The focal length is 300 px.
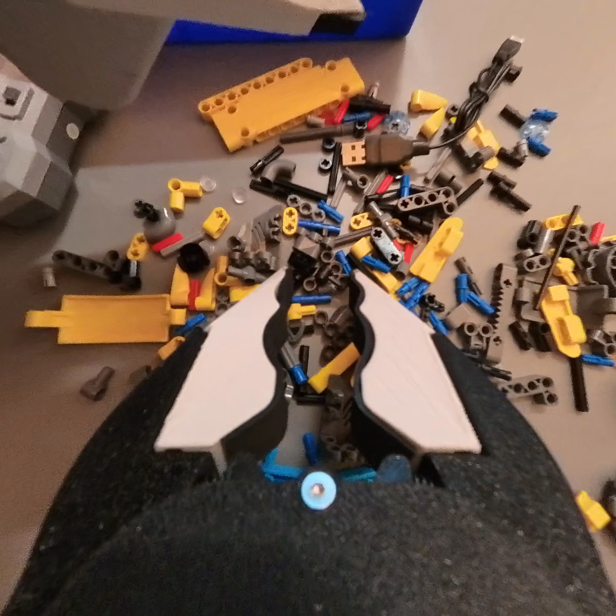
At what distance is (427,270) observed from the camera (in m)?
0.156

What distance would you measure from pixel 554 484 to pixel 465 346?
11.0 cm

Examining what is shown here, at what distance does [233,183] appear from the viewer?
17.1cm

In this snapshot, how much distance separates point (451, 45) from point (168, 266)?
223mm

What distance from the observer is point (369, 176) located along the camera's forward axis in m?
0.171

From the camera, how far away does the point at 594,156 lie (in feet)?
0.563

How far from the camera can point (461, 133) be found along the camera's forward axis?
0.157m

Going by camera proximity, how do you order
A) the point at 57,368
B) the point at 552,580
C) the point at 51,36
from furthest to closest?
the point at 57,368
the point at 51,36
the point at 552,580

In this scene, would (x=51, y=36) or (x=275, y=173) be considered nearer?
(x=51, y=36)

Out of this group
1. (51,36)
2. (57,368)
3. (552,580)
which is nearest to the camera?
(552,580)

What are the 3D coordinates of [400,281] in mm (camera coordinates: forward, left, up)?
(162, -52, 16)

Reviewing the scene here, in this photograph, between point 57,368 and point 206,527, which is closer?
point 206,527

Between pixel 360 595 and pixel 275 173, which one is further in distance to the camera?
pixel 275 173

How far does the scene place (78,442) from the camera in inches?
6.08

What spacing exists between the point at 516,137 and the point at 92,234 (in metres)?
0.254

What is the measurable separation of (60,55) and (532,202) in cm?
21.5

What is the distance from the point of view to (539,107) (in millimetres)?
176

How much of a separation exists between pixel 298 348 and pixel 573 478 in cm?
15.9

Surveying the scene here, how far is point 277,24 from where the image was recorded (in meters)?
0.063

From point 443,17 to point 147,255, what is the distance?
9.37 inches

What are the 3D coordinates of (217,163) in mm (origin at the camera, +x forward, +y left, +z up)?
(172, 51, 84)

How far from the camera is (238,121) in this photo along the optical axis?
0.548ft

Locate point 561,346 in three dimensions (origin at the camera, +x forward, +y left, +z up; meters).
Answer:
(0.153, -0.137, -0.020)
